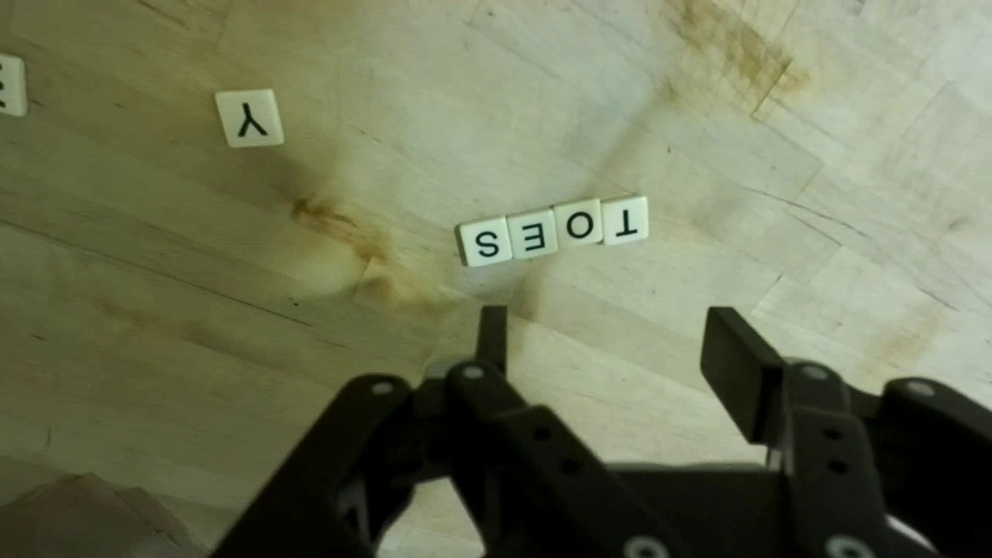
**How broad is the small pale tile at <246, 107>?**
1.9cm

